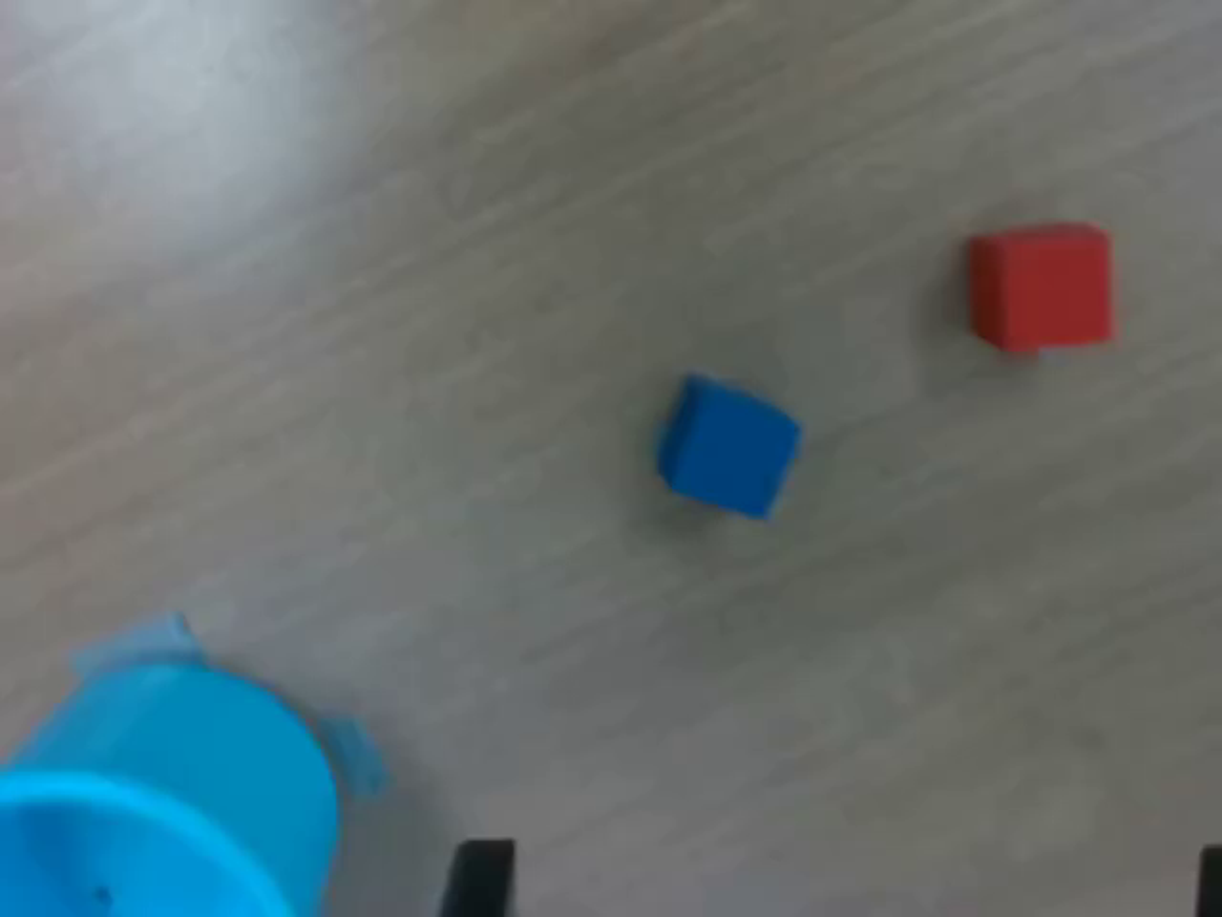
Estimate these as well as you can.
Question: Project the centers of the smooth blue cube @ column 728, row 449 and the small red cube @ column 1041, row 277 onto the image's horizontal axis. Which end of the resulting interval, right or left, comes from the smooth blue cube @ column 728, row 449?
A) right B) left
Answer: B)

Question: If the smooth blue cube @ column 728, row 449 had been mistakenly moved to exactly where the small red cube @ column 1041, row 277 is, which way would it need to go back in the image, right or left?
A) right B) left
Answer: B)

